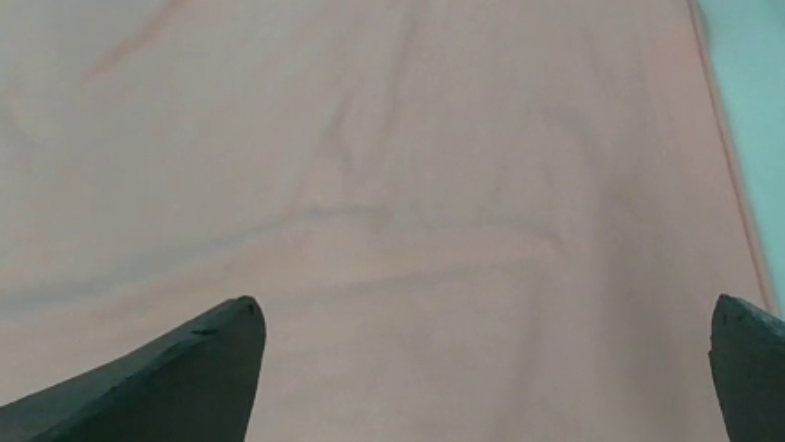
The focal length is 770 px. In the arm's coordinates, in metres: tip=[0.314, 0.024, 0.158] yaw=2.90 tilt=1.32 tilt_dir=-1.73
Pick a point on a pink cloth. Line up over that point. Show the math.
Pink cloth: pixel (335, 99)
Where the gripper would land: (601, 432)
Error right in the image ~ -0.115 m
Error up in the image ~ 0.157 m
Image right, in the arm's axes = (cos(yaw), sin(yaw)) = (cos(2.90), sin(2.90)) = (-0.971, 0.239)
Image up, in the arm's axes = (-sin(yaw), cos(yaw)) = (-0.239, -0.971)
Move = error right * image right + error up * image up = -0.115 * (-0.971, 0.239) + 0.157 * (-0.239, -0.971) = (0.074, -0.180) m
Goal = tip + move = (0.314, 0.024) + (0.074, -0.180) = (0.388, -0.156) m
Distance to move = sqrt(0.074**2 + (-0.180)**2) = 0.195 m
Already lined up (within 0.02 m)? 0.195 >= 0.02, so no
